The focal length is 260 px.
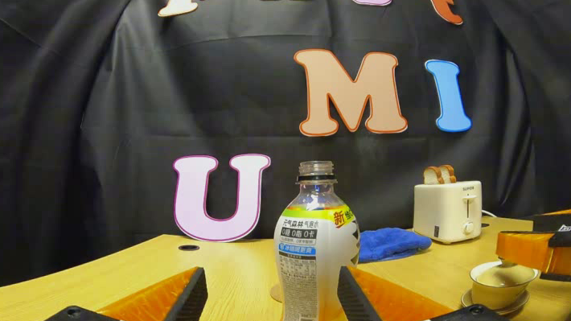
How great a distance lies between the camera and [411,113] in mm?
739

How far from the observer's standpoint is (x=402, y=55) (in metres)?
0.759

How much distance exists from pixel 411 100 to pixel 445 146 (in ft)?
0.681

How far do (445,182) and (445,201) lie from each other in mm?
84

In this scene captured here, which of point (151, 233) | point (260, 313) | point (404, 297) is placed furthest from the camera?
point (151, 233)

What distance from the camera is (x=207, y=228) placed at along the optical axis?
68.8 cm

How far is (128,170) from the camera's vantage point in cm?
70.3

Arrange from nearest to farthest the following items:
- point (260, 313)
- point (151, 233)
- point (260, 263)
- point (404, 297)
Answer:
point (404, 297)
point (260, 313)
point (260, 263)
point (151, 233)

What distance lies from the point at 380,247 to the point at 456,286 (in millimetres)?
216

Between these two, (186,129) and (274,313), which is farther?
(186,129)

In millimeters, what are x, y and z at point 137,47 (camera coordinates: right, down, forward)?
(-530, -470, 736)

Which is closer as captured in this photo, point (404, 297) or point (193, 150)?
point (404, 297)

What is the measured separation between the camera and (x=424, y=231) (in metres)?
0.585

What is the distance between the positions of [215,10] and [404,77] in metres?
0.722

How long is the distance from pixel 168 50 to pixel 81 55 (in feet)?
1.084

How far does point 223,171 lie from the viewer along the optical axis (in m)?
0.728

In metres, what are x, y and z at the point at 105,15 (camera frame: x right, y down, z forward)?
(-0.712, -0.666, 0.681)

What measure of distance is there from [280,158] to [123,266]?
51.2 centimetres

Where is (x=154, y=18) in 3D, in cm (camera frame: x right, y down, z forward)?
(-49.1, -61.8, 74.8)

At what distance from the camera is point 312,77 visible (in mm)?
721

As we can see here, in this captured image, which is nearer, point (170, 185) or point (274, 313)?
point (274, 313)

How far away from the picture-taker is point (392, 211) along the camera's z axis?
722 millimetres

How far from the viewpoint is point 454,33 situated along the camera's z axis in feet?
2.541
